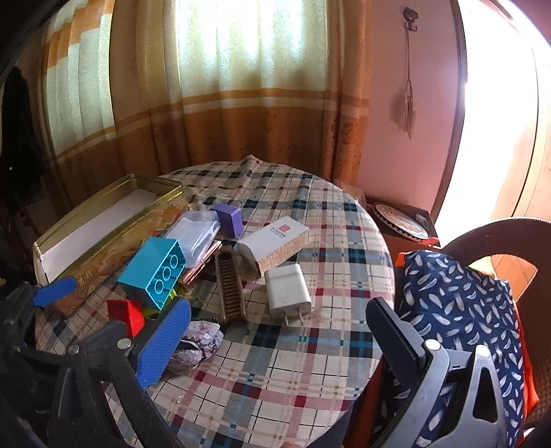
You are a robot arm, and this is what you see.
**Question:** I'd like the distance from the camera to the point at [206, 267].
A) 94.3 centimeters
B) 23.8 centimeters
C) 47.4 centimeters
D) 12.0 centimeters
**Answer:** B)

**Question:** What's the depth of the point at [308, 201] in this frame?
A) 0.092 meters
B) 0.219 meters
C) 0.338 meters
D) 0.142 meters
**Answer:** C)

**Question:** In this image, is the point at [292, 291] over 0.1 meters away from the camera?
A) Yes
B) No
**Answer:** A)

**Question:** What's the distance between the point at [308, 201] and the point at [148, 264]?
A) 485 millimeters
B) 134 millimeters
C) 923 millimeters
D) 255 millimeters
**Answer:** D)

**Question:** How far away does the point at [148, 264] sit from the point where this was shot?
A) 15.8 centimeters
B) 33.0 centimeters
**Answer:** A)

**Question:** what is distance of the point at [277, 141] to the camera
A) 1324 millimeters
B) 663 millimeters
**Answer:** B)

